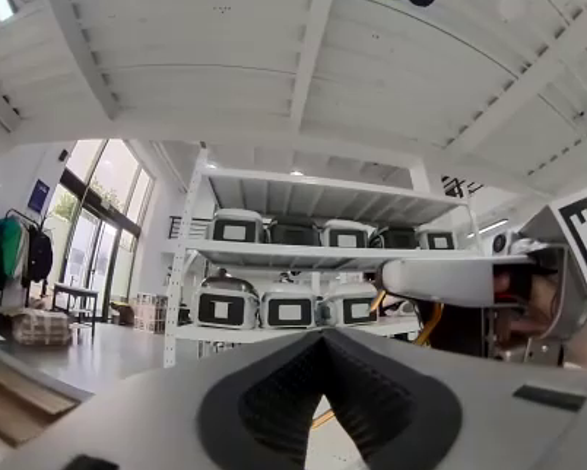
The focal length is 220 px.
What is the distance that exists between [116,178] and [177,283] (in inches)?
168.50

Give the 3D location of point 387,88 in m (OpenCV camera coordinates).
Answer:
(0.778, -1.240, 1.539)

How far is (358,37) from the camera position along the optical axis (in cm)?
115.0

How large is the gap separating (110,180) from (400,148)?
4847 millimetres

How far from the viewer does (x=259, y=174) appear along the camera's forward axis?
1190mm

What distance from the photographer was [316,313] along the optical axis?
3.696 ft

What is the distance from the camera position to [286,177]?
1.22 meters

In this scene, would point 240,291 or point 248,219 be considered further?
point 248,219

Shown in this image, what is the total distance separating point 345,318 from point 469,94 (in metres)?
2.16

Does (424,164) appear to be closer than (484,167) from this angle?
Yes

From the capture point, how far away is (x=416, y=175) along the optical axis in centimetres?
208.5

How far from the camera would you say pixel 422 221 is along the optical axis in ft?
5.77

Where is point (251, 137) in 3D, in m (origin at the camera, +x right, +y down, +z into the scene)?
(-0.386, -0.877, 1.885)

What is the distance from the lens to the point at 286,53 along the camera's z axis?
4.310 feet

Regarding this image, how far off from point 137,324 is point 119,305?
1.732 feet

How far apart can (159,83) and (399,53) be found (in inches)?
76.62

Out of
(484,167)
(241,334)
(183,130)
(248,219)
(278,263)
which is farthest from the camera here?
(484,167)

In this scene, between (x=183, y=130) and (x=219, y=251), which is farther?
(x=183, y=130)

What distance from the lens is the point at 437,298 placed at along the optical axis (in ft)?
0.44

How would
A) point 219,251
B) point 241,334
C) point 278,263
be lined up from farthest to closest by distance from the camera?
1. point 278,263
2. point 219,251
3. point 241,334

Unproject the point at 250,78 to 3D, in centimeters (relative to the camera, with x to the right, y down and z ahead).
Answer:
(-36.4, -125.2, 152.6)

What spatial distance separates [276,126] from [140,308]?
3.97 m

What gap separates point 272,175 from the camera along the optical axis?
120.1 centimetres
